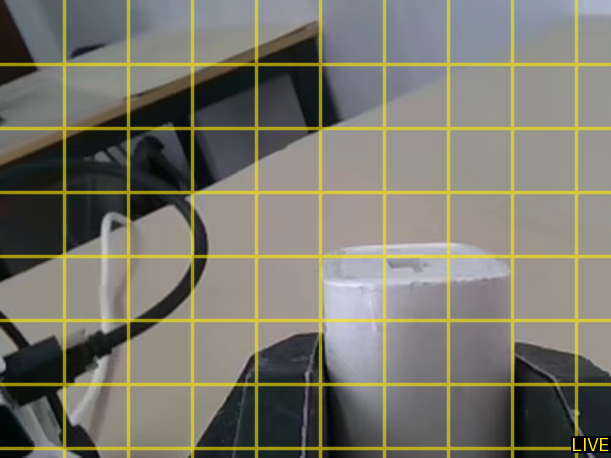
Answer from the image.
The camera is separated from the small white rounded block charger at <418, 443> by 79mm.
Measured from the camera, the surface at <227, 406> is 75mm away.
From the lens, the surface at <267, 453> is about 67mm away.
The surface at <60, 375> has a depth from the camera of 245mm.
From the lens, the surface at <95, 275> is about 629mm away.
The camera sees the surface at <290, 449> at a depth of 68mm.
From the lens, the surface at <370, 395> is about 80mm away.
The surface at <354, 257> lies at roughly 94mm from the camera.
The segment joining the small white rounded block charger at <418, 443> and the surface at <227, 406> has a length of 21mm.
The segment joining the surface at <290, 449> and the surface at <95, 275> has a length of 587mm.
